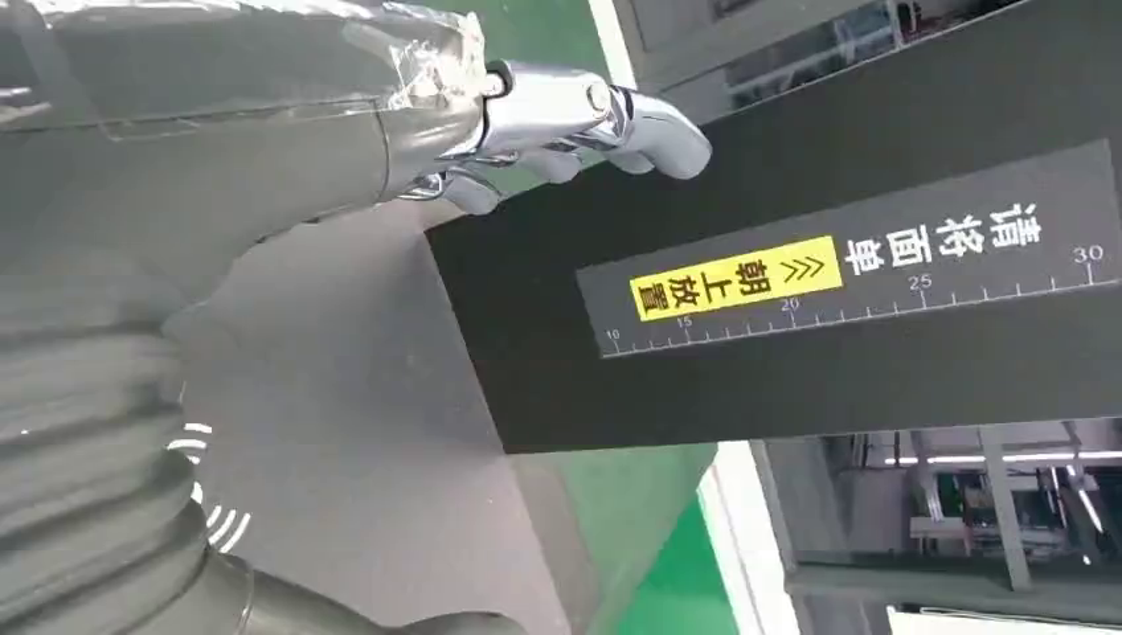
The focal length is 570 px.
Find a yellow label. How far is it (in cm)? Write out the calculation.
Location: (789, 270)
Endpoints: (636, 305), (836, 260)
Size in the image = sqrt((836 - 636)**2 + (305 - 260)**2) = 205 px
Physical size ~ 9.2 cm
Depth = focal length * physical size / size in the image = 570 * 9.2 / 205 = 25.6 cm
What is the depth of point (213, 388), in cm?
22.4
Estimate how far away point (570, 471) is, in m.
0.432
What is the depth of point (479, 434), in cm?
34.7
